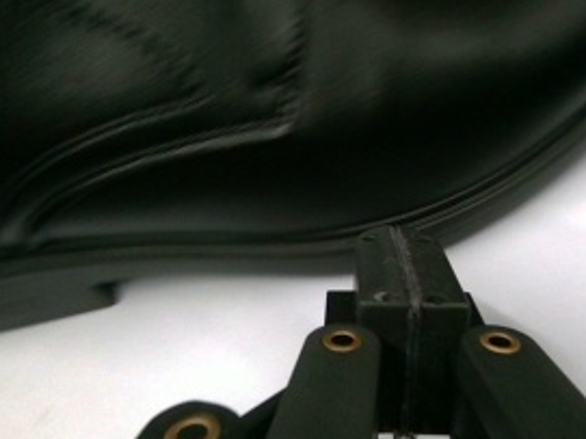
- In this picture, how far from the camera is the point at (128, 81)?
- The estimated depth of the point at (128, 81) from the camera is 165 mm.
- How far does the point at (353, 171) lie from the point of view of this shot?
- From where the picture was taken, the point at (353, 171) is about 164 mm away.
- Distance, the point at (353, 171) to the point at (156, 193)?
- Going straight from the point at (353, 171) to the point at (156, 193) covers 69 mm.
- Along the viewing direction, how far away is the point at (156, 193)?
- In this image, the depth of the point at (156, 193) is roughly 169 mm.
- Please identify which of the point at (46, 210) and the point at (396, 306) is nearest the camera.
- Measured from the camera, the closer of the point at (46, 210) and the point at (396, 306) is the point at (396, 306).
- If I'm looking through this camera, how far away is the point at (390, 362)?
- The distance between the lens and the point at (390, 362) is 80 mm.
